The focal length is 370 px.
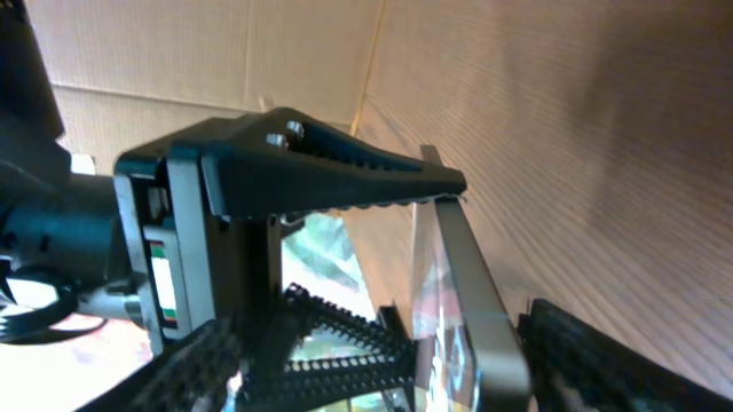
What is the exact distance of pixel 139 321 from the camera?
0.117 metres

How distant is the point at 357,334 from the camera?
16.7 cm

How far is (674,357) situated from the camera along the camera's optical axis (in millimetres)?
176

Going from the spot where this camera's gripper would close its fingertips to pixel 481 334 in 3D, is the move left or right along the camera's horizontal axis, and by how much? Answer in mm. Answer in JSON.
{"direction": "right", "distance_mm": 20}

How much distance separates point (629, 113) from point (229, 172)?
21.9 centimetres

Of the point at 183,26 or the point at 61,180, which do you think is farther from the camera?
the point at 183,26

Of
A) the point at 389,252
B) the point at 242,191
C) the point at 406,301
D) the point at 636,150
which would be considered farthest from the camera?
the point at 389,252

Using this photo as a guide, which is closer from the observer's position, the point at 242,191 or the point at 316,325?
the point at 242,191

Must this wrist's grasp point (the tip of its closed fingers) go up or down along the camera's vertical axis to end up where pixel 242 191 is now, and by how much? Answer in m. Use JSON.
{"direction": "up", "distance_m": 0.038}

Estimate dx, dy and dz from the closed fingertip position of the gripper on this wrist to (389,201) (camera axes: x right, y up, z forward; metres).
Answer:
(0.009, 0.036, 0.020)

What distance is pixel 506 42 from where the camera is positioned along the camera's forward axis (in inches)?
12.41

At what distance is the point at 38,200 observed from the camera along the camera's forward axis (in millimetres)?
123

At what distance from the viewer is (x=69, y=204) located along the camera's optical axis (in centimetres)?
12.2

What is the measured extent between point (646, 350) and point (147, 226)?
232mm

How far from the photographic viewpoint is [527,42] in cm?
29.0

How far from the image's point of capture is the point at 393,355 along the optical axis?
15.7 cm

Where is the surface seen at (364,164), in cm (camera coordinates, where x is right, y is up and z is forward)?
(0.1, 1.4, 13.3)

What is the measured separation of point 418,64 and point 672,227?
0.372 m

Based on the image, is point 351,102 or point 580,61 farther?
point 351,102

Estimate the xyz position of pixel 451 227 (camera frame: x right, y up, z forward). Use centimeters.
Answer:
(2.4, -0.6, 10.0)

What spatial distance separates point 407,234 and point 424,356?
1.165ft

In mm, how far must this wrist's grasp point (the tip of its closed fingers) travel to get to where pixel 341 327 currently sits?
82

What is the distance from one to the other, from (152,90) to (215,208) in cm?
65.2

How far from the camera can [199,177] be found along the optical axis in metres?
0.093

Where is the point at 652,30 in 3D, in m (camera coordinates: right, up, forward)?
(0.155, 0.093, 0.197)

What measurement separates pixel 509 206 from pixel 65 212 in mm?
278

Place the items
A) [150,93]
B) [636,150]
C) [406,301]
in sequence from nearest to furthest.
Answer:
[636,150]
[406,301]
[150,93]
